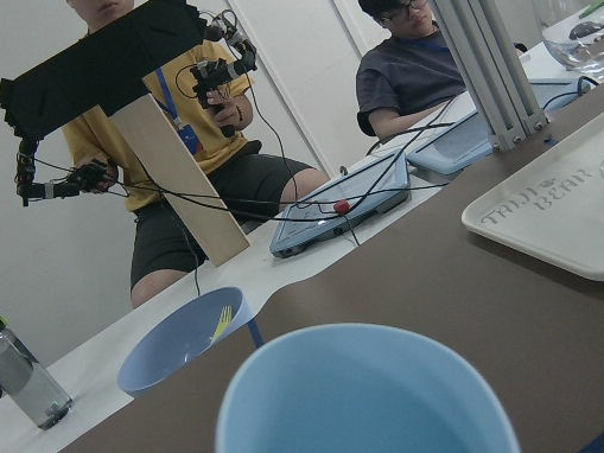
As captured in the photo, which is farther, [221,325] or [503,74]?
[221,325]

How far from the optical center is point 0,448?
40.07 inches

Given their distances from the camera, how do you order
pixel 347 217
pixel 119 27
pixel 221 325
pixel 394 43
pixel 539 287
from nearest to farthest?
pixel 539 287 < pixel 221 325 < pixel 347 217 < pixel 119 27 < pixel 394 43

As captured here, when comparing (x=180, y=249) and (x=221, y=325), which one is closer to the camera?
(x=221, y=325)

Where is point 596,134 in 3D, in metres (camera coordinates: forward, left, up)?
(0.568, -0.308, 0.096)

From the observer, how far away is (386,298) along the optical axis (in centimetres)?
52.6

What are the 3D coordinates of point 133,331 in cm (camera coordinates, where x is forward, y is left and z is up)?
(116.8, 35.2, -21.9)

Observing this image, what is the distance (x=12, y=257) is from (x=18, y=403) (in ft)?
5.09

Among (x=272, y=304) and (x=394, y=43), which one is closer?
(x=272, y=304)

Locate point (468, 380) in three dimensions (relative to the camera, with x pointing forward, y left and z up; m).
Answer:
(0.180, -0.054, -0.050)

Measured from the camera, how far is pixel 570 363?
0.34 metres

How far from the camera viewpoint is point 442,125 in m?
1.18

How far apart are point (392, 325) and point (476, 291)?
7.8 centimetres

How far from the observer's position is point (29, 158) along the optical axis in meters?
1.20

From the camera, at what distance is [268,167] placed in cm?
151.0

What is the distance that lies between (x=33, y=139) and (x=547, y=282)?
103.0cm

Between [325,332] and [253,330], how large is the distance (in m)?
0.42

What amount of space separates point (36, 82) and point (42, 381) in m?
0.56

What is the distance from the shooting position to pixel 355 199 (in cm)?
101.7

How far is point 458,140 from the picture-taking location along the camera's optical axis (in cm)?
101.3

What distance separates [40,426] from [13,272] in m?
1.56

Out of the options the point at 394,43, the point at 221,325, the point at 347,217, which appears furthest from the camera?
the point at 394,43

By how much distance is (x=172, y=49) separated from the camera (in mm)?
1123
